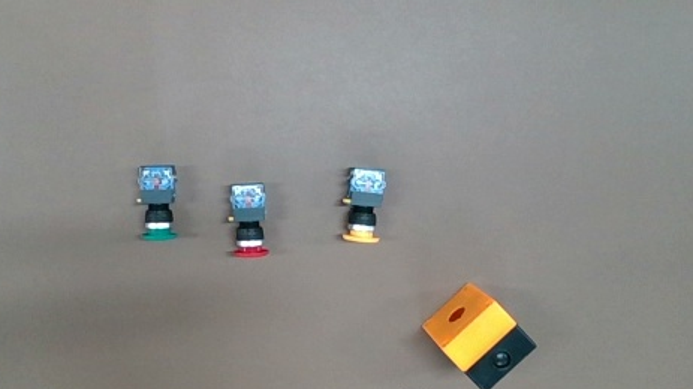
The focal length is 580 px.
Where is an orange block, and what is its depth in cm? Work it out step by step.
Pixel: (472, 322)
Endpoints: (443, 349), (494, 301)
Size in the image = sqrt((494 - 443)^2 + (349 - 301)^2) = 70 px
True size ≈ 6.9 cm
Depth = focal length * true size / size in the image = 580 * 6.9 / 70 = 57.2 cm
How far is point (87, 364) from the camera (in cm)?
64.0
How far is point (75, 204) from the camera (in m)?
0.62
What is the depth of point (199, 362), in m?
0.64
